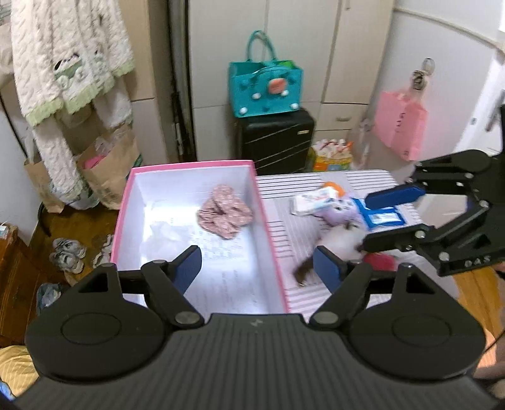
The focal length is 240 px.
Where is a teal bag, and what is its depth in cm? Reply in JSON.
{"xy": [264, 87], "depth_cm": 86.5}
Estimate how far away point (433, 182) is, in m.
0.17
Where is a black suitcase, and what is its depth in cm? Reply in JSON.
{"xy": [276, 141], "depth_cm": 101.4}
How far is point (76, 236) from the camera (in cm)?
105.4
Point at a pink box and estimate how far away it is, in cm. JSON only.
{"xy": [239, 276], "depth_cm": 35.7}
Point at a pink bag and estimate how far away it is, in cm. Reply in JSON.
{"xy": [400, 120], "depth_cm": 94.9}
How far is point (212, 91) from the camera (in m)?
0.99
